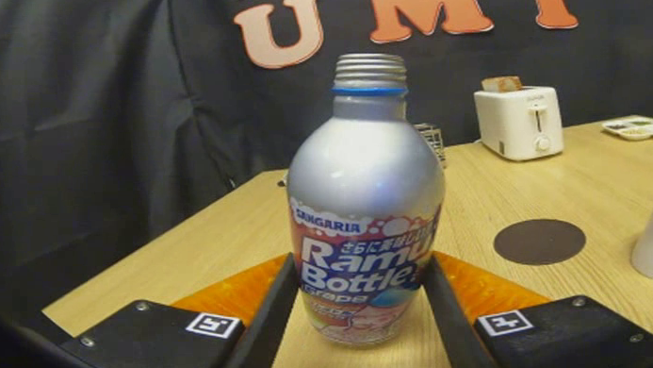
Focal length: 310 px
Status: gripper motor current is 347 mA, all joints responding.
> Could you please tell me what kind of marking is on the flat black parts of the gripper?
Black-and-white square markers
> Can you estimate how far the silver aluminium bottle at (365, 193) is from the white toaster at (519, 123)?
~54.4 centimetres
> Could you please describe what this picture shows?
A gripper's two jaws are on either side of an uncapped drink container on a wooden table, with kitchen items and a dark fabric backdrop behind it.
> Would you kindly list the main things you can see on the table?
A bottle, a toaster and a dark round mat
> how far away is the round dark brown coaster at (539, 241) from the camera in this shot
~27.2 centimetres
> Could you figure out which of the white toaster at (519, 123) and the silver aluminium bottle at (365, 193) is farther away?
the white toaster
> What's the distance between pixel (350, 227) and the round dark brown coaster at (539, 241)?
~28.1 centimetres
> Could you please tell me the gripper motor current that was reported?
347 mA
